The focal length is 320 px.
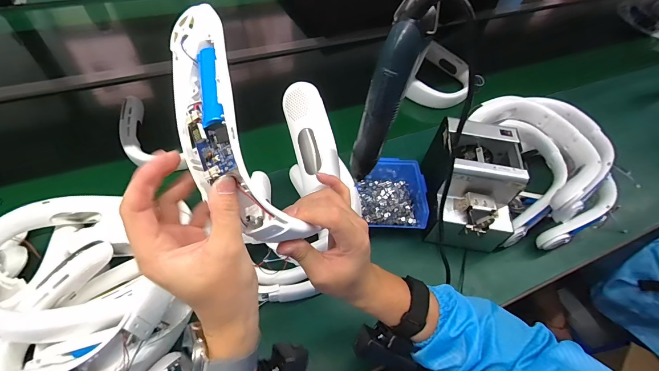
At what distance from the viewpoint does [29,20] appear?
1.040 meters

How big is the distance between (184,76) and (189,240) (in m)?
0.135

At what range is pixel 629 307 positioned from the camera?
811mm

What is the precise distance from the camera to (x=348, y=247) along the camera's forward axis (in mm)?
291

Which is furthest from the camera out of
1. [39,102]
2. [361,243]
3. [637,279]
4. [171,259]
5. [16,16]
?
[39,102]

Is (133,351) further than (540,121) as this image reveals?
No

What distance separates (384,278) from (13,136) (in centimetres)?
145.7

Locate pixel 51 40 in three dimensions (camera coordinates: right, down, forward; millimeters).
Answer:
(-956, -496, 1102)

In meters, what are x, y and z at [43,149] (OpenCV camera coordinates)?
(-1.089, -0.138, 1.220)

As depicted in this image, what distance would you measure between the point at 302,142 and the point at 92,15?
1171 mm

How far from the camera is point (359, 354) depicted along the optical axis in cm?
36.5

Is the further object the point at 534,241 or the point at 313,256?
the point at 534,241

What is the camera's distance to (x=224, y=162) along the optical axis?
0.239m

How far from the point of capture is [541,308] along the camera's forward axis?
3.515 feet

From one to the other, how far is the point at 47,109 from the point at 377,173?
1310 mm

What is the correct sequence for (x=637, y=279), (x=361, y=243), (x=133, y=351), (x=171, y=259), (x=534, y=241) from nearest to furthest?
(x=171, y=259), (x=361, y=243), (x=133, y=351), (x=534, y=241), (x=637, y=279)

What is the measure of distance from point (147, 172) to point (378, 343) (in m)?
0.293

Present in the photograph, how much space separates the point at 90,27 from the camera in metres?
1.115

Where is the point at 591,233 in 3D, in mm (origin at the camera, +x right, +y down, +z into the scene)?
(511, 93, 626)

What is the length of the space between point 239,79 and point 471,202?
2.798 feet

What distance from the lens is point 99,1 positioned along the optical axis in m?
1.083

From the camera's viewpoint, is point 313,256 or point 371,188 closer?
point 313,256

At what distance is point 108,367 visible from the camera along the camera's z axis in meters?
0.342
